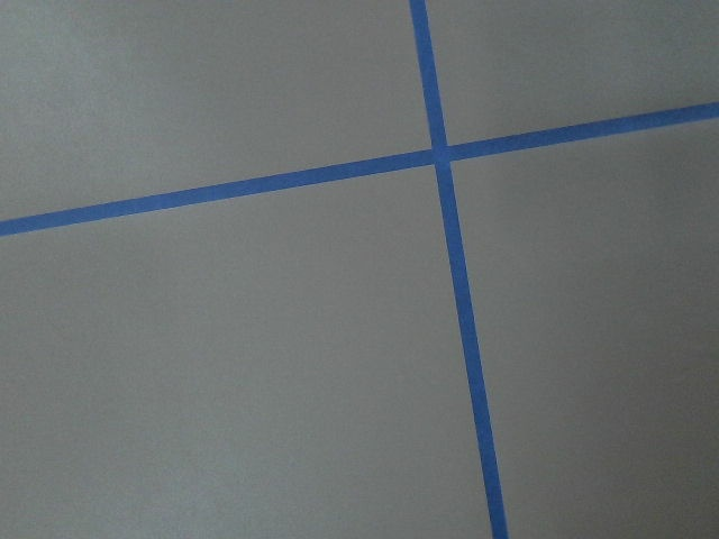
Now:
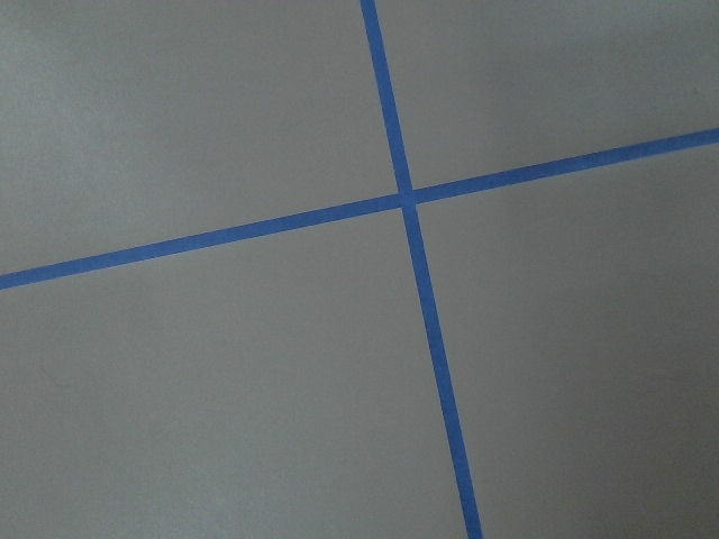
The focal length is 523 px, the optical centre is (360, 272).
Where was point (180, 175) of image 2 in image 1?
[199, 121]
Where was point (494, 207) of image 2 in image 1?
[533, 167]
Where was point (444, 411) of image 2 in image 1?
[470, 381]
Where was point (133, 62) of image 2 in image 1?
out of view
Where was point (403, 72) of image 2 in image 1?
[443, 19]
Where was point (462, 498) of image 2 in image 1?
[484, 471]
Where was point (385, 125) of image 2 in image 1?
[421, 75]
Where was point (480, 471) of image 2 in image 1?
[505, 444]
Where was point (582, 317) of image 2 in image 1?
[620, 287]
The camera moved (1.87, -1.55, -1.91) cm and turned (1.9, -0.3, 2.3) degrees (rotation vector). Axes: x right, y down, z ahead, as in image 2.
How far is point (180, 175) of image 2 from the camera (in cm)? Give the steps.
Match in image 1: (199, 121)
Lens distortion: small
Corrected for the turn = (199, 121) rotated by (-1.9, 0.3, -2.3) degrees = (198, 146)
Parallax in y = 146 - 175 = -29 px
Pixels from centre = 146 - 272 = -126 px
Depth = (focal length * move down - pixels from centre * move ahead) / parallax = (523 * (-1.55) - (-126) * (-1.91)) / (-29) = (-810.65 - 240.66) / (-29) = -1051.31 / (-29) = 36.3 cm
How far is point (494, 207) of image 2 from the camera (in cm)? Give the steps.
Match in image 1: (533, 167)
Lens distortion: small
Corrected for the turn = (533, 167) rotated by (-1.9, 0.3, -2.3) degrees = (531, 178)
Parallax in x = 531 - 494 = 37 px
Pixels from centre = 531 - 360 = 171 px
Depth = (focal length * move right - pixels from centre * move ahead) / parallax = (523 * 1.87 - 171 * (-1.91)) / 37 = (978.01 - (-326.61)) / 37 = 1304.62 / 37 = 35.3 cm
